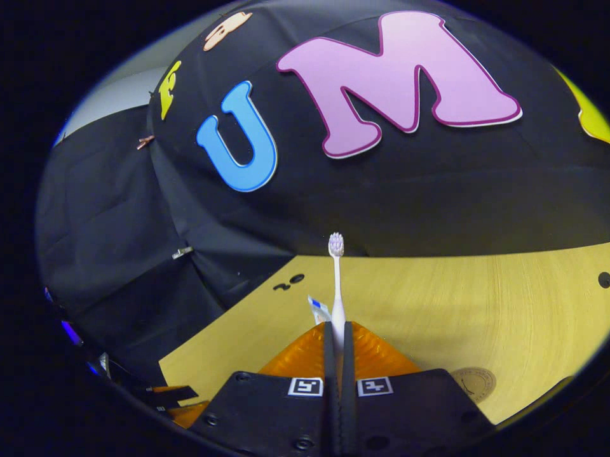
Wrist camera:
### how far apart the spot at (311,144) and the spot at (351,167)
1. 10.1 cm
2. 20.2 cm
1

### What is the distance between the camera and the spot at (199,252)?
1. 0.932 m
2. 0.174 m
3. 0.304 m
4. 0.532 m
1

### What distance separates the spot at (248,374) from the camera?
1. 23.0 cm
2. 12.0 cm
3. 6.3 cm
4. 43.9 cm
3

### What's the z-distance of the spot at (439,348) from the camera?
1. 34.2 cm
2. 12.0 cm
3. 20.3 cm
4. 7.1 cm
3

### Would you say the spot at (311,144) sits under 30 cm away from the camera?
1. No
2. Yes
1

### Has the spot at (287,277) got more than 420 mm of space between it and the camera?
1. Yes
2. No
1

